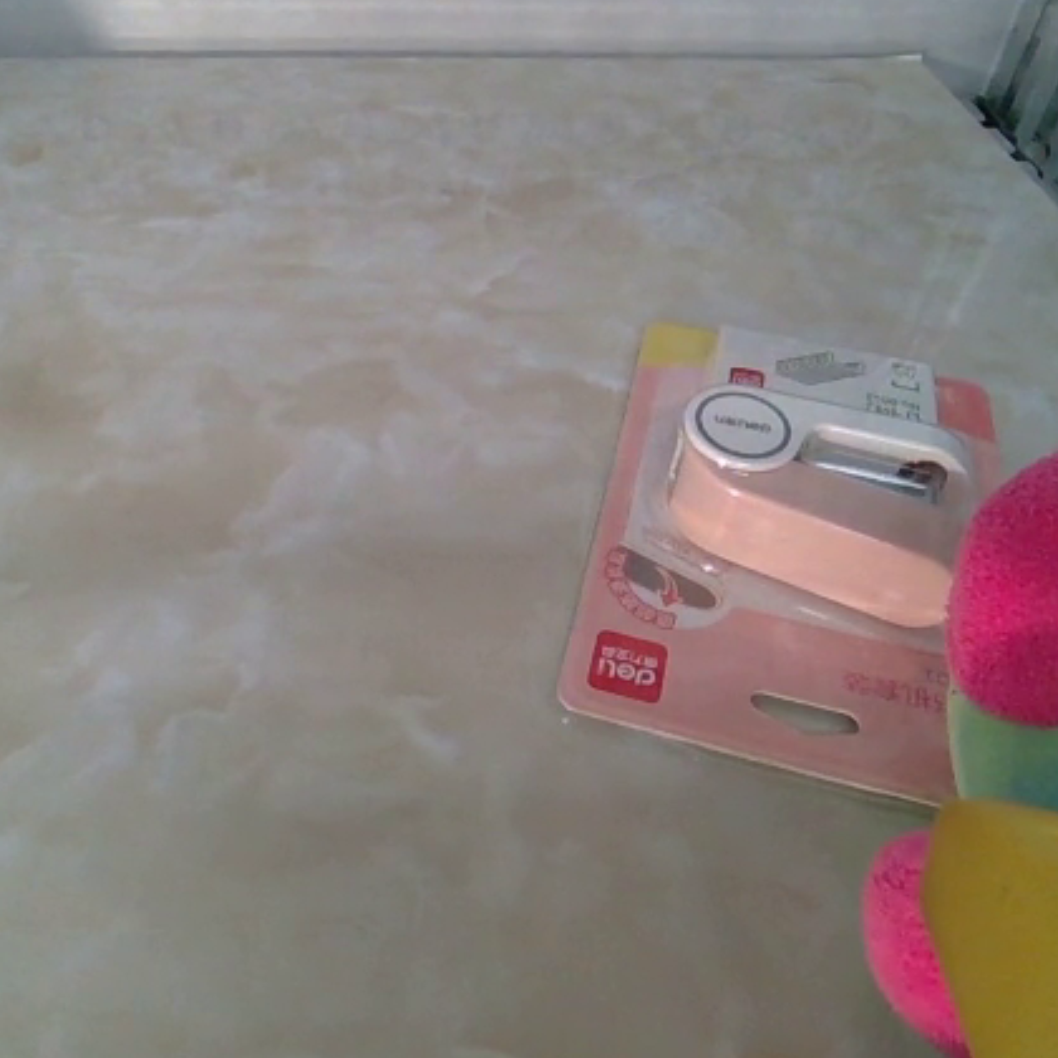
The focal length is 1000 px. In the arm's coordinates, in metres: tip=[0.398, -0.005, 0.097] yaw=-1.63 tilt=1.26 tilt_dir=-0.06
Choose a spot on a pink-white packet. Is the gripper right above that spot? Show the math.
Pink-white packet: at (789, 542)
Going straight down, the gripper lands: below the image
Gap right in the image ≈ 0.076 m
Gap up in the image ≈ 0.102 m
Image right, in the arm's axes = (cos(yaw), sin(yaw)) = (cos(-1.63), sin(-1.63)) = (-0.059, -0.998)
Image up, in the arm's axes = (-sin(yaw), cos(yaw)) = (0.998, -0.059)
Move = gap right * image right + gap up * image up = 0.076 * (-0.059, -0.998) + 0.102 * (0.998, -0.059) = (0.097, -0.082) m
New position = tip + move = (0.398, -0.005) + (0.097, -0.082) = (0.495, -0.087) m
Distance to move = sqrt(0.097^2 + (-0.082)^2) = 0.127 m
Lined up (within 0.02 m)? 0.127 >= 0.02, so no
